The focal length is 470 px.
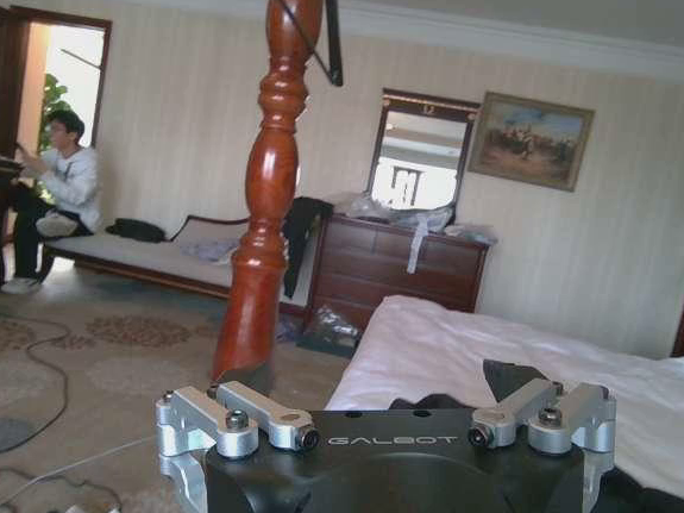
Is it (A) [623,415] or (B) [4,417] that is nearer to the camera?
(A) [623,415]

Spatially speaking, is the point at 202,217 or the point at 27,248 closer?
the point at 27,248

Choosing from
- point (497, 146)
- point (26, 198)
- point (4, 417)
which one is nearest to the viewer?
point (4, 417)

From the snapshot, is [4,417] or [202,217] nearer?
[4,417]

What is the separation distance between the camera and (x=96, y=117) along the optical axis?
4.02 m

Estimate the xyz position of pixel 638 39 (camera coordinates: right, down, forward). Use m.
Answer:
(2.118, -1.549, 3.292)

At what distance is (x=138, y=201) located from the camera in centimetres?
400.7

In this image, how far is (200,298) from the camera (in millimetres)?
3733

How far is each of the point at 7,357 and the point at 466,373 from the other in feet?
6.75

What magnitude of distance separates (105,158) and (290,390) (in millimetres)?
2874

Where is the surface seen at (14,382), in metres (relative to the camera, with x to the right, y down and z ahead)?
(-1.308, 0.505, 1.885)

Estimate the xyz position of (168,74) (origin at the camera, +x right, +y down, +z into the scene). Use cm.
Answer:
(-143.4, -150.5, 390.7)

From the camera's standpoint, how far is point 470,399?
0.84 meters

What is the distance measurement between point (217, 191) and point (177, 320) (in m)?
1.25

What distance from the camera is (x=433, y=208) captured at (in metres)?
3.29

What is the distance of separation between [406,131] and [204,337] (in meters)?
2.10

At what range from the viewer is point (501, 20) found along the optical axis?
11.195 ft

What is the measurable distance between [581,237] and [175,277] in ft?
9.77

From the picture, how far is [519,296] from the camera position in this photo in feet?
11.85

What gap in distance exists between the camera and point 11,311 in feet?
8.71

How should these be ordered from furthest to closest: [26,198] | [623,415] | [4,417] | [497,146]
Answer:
[497,146] → [26,198] → [4,417] → [623,415]

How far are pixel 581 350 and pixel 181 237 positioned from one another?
3150mm

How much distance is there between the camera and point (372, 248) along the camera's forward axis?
3.27 metres
